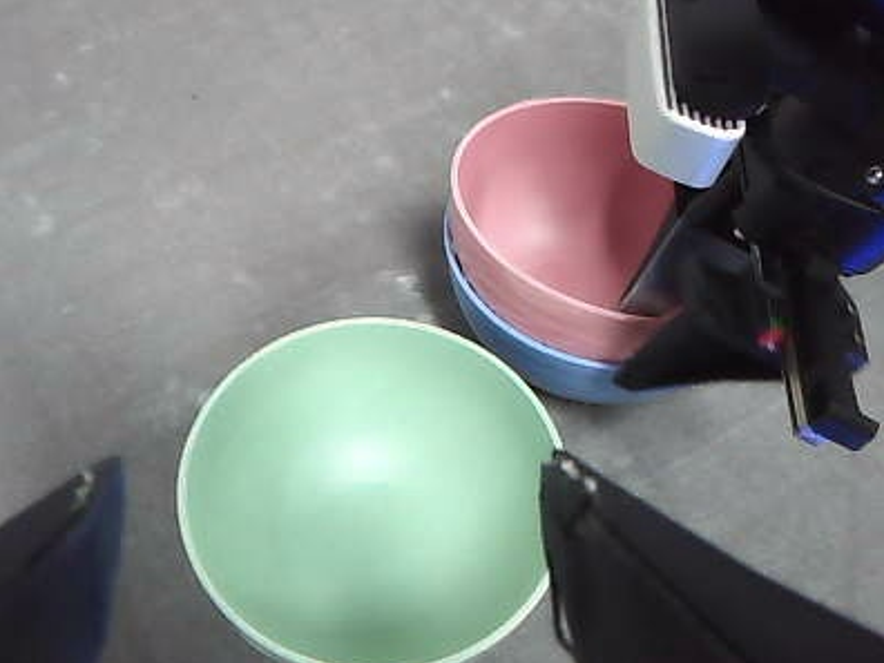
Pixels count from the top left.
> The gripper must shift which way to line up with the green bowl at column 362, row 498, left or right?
Right.
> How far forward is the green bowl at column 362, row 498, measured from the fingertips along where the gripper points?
27.3 cm.
